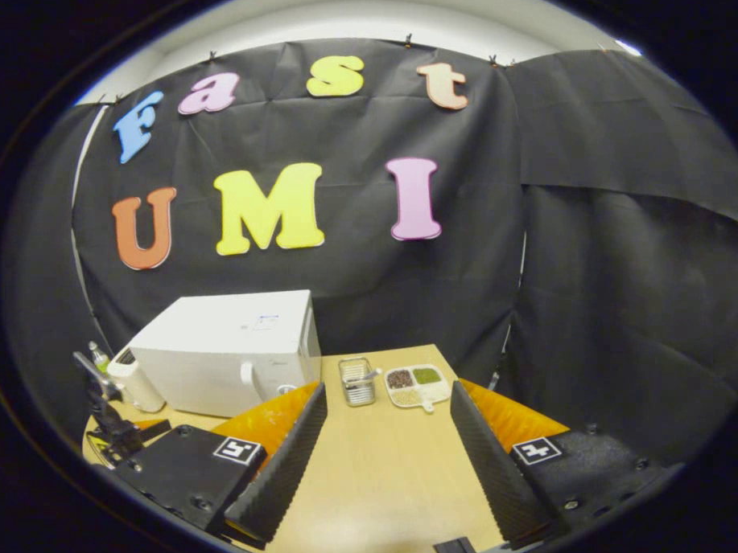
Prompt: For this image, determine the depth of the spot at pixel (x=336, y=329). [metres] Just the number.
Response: 0.865

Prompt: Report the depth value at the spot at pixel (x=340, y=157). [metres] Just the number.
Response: 0.729

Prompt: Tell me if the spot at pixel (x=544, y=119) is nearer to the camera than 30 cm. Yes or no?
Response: No

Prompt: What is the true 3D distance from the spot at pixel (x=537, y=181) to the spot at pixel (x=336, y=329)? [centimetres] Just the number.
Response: 94.1

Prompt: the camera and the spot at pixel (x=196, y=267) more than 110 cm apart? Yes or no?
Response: No

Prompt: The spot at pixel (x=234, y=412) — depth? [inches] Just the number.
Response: 17.6

